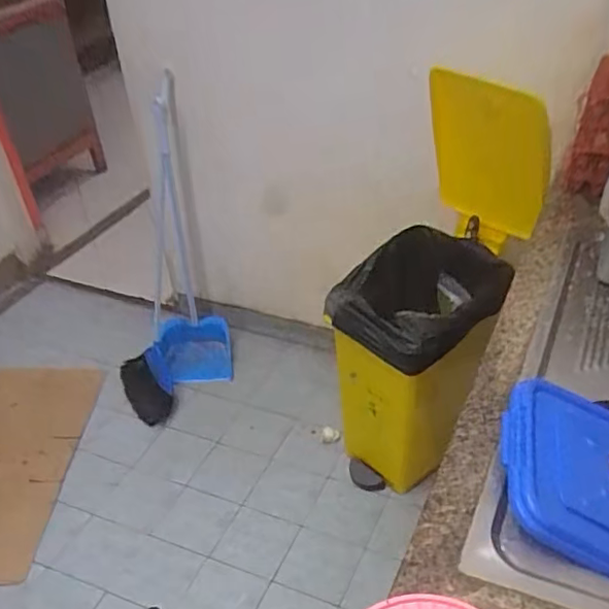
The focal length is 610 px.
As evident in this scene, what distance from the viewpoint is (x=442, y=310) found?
1.605 m

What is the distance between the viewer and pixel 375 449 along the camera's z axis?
180.2 centimetres

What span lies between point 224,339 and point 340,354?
2.619 ft

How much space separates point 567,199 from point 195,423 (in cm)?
127.3

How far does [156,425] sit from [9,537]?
0.559 metres

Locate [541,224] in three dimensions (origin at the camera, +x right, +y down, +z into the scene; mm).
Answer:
(515, -155, 1400)

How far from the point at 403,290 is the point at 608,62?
66.4cm

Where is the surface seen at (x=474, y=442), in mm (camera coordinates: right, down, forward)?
(238, 199, 834)

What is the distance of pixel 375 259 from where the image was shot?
1.694 metres

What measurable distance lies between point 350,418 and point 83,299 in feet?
4.492

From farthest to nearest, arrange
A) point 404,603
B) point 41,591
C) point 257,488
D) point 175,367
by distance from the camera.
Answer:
point 175,367, point 257,488, point 41,591, point 404,603

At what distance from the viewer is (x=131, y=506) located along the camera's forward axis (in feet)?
5.822

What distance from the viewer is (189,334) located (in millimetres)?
2336

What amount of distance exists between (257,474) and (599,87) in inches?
52.15

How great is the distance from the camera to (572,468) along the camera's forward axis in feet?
2.511

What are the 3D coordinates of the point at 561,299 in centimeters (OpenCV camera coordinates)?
(47.0, 0.3, 114.6)

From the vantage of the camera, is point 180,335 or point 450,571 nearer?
point 450,571

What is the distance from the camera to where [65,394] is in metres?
2.138

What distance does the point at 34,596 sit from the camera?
152.4 centimetres

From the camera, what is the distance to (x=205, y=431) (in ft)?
6.499

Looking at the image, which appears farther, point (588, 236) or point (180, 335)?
point (180, 335)

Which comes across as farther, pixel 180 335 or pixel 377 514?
pixel 180 335

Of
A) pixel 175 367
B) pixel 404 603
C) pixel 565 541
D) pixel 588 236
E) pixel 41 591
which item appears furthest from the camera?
pixel 175 367
